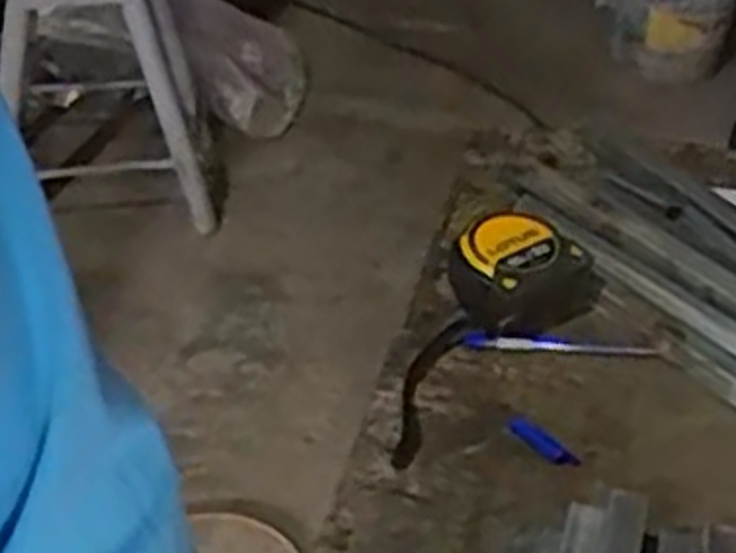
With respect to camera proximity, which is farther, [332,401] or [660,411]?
[332,401]

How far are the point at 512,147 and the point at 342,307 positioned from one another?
103.0 centimetres

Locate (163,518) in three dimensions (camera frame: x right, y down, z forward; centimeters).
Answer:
(-6.1, 7.2, 34.8)

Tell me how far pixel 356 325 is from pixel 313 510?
350 mm

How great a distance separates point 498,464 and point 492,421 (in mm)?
37

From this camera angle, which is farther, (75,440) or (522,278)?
(522,278)

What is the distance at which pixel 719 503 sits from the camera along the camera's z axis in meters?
0.711

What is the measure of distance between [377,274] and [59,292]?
5.682ft

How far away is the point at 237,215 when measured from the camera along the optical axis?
2.312m

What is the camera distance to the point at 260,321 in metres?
2.105

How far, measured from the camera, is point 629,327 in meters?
0.829

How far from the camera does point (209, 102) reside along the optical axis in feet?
8.183

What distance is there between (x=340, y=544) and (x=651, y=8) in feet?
7.015

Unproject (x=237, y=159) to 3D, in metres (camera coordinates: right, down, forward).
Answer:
(-0.268, -0.238, 2.445)

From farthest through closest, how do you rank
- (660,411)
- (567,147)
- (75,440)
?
1. (567,147)
2. (660,411)
3. (75,440)

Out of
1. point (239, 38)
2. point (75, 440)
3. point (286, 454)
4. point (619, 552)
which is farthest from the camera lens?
point (239, 38)

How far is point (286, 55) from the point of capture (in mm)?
2601

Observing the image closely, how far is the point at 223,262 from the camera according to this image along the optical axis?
2258 mm

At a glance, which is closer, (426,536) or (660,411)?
(426,536)

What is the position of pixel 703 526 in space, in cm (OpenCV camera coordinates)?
(19.5, 14.5, 68.5)

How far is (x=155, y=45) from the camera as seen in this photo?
215.4cm

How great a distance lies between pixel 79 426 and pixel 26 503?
1.03 inches

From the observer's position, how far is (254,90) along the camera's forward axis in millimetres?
2497
